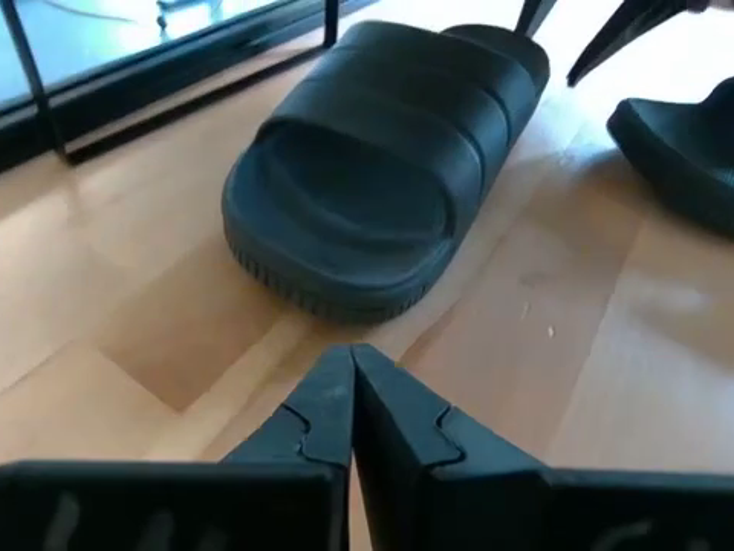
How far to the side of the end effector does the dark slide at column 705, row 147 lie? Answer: 0.193 m right
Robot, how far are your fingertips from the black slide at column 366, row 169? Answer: 0.095 m
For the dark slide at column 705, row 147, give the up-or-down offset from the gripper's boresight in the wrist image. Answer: 0.034 m up
